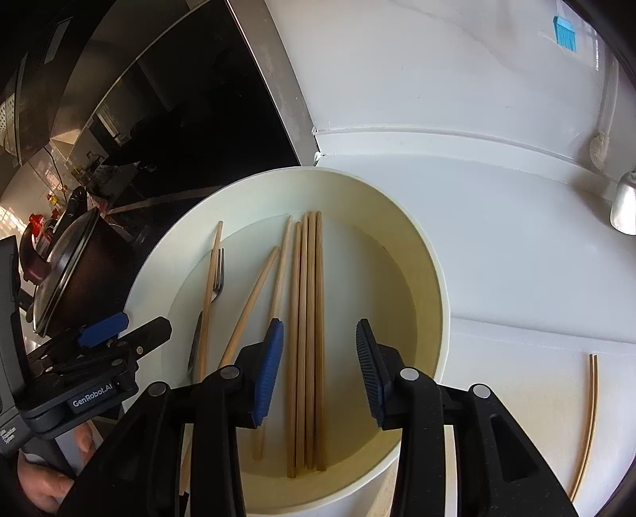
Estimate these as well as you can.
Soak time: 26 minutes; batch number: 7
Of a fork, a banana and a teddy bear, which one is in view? Fork
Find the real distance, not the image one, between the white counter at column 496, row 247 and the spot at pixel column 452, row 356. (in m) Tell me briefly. It's about 0.127 m.
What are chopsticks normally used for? They are used for picking up and eating food.
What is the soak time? 26 minutes
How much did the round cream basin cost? Can't tell from the photo.
